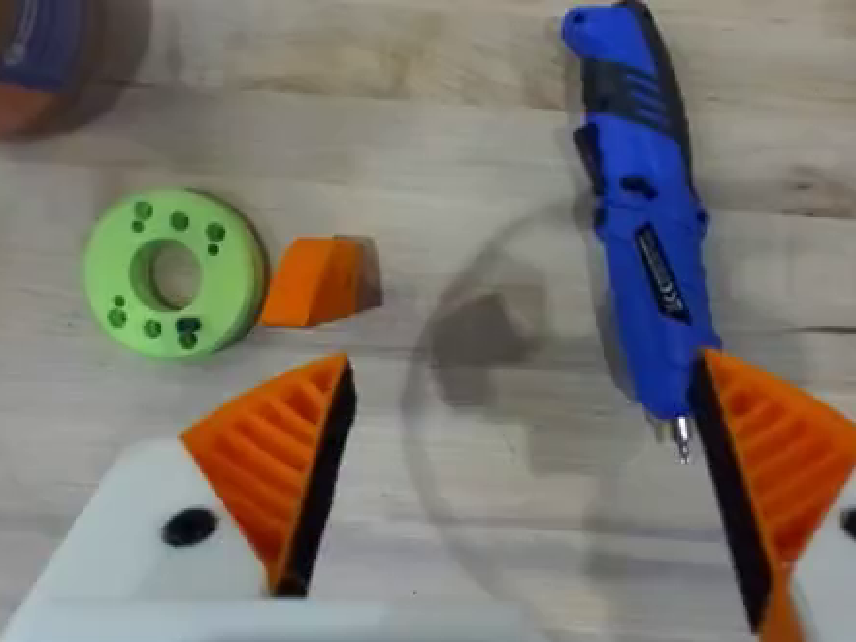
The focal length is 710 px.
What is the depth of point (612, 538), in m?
0.391
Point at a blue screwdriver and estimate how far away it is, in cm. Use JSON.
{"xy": [645, 214], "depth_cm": 33.3}
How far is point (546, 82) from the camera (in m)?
0.369
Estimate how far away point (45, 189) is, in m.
0.381
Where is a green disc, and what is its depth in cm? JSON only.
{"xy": [173, 272], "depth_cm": 38.1}
